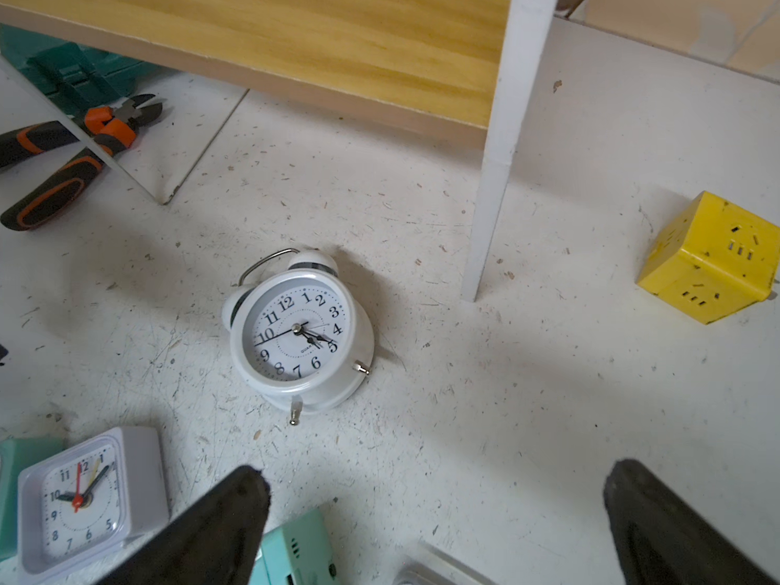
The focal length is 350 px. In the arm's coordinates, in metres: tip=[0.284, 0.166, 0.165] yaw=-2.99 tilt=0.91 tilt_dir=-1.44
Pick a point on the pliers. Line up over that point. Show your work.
Pliers: pixel (114, 124)
Spot straight below the gripper: (427, 476)
Offset right in the image: about -0.292 m
Offset up in the image: about 0.268 m
Image right, in the arm's axes = (cos(yaw), sin(yaw)) = (cos(-2.99), sin(-2.99)) = (-0.989, -0.151)
Image up, in the arm's axes = (-sin(yaw), cos(yaw)) = (0.151, -0.989)
Move = offset right * image right + offset up * image up = -0.292 * (-0.989, -0.151) + 0.268 * (0.151, -0.989) = (0.329, -0.221) m
Target = tip + move = (0.284, 0.166) + (0.329, -0.221) = (0.613, -0.055) m
Length of the move = sqrt(0.329^2 + (-0.221)^2) = 0.396 m
Lined up before moving (within 0.02 m)? 0.396 >= 0.02, so no
